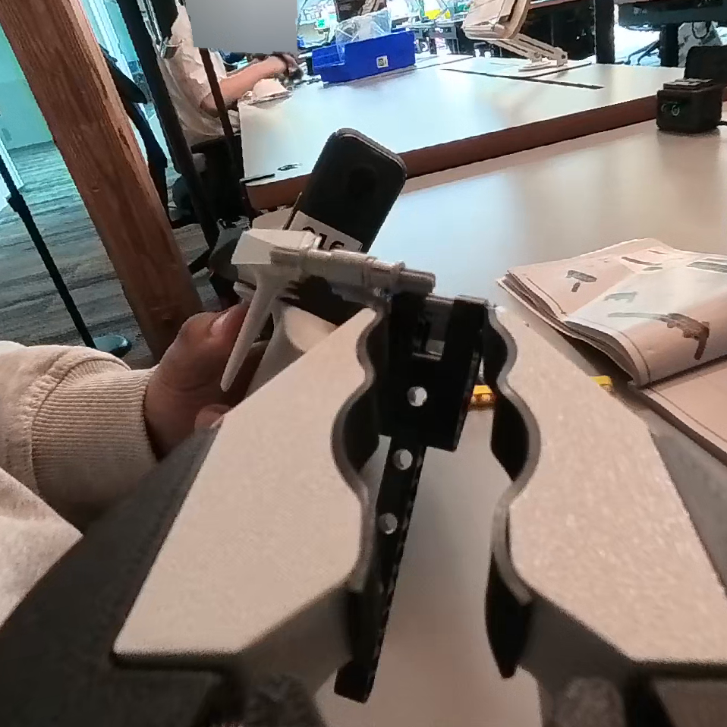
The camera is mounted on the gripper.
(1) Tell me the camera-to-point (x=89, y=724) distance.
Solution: 62 millimetres
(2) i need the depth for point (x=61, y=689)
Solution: 65 millimetres
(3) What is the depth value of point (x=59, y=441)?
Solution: 308 millimetres
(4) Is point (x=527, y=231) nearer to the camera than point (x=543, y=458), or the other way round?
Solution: point (x=543, y=458)
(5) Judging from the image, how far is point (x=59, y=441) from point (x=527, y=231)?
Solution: 409 millimetres
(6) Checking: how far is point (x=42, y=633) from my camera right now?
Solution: 70 millimetres
